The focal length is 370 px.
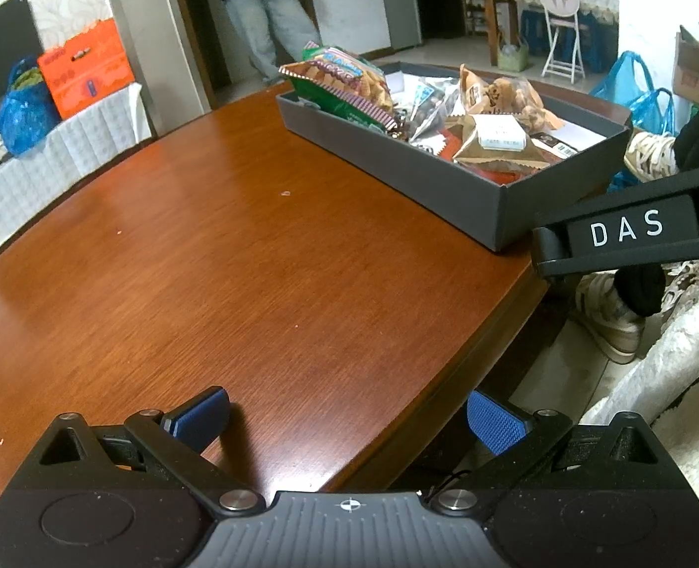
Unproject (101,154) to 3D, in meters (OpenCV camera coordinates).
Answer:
(-1.263, -0.679, 1.527)

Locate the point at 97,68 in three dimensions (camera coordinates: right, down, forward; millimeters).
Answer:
(-1232, -1080, 1300)

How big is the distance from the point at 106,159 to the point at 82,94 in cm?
38.6

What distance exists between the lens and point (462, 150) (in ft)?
0.742

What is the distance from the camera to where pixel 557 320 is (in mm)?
682

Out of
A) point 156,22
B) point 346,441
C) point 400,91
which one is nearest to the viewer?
point 346,441

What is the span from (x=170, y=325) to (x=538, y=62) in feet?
11.676

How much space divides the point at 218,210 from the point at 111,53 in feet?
5.955

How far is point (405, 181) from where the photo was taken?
0.861 feet

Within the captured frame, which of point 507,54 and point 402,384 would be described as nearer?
point 402,384

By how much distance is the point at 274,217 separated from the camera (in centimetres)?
28.0

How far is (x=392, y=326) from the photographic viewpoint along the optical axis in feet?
0.618

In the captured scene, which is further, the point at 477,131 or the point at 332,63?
the point at 332,63

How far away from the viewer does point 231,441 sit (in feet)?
0.505

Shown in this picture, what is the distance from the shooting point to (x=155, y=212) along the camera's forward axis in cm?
32.4

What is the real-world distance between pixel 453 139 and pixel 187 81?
241.3 centimetres

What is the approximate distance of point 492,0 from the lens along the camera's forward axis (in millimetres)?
2123

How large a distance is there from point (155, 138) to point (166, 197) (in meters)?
2.158

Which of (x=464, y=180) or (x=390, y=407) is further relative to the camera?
(x=464, y=180)

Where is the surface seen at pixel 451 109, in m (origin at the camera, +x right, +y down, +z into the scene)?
(0.095, -0.165, 0.315)

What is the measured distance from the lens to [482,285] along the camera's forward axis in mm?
200

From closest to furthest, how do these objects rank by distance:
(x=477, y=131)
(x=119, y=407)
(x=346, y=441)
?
(x=346, y=441) → (x=119, y=407) → (x=477, y=131)

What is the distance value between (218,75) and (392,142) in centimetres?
404.2
